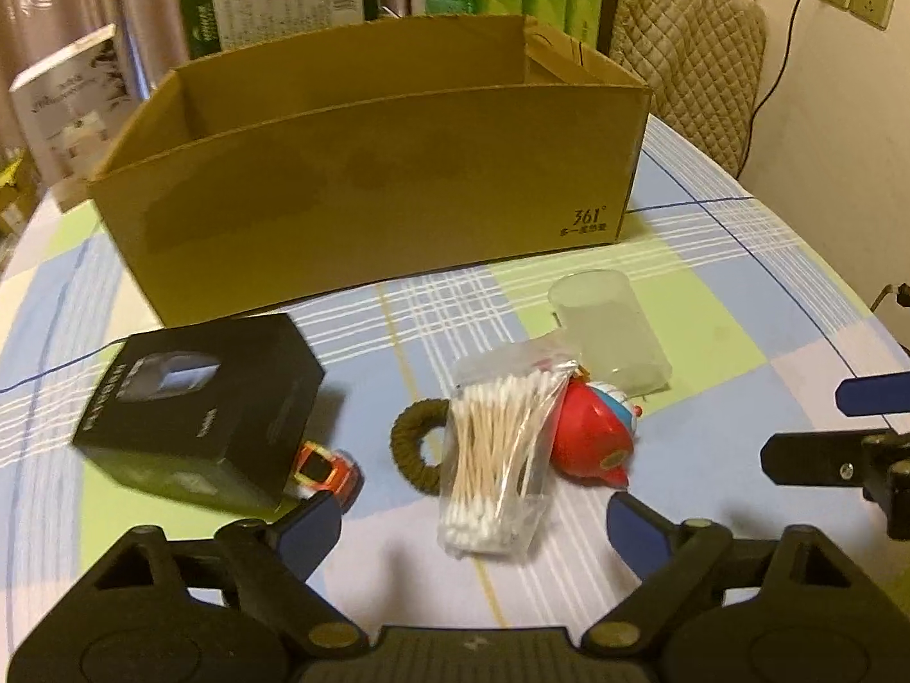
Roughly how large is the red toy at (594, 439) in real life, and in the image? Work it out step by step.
Real size ≈ 4.6 cm
Edges: (586, 483), (605, 384)
Size in pixels = √((605 − 586)² + (483 − 384)²) = 101 px
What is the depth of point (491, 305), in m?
0.295
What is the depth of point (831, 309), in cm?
30.8
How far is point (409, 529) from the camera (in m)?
0.210
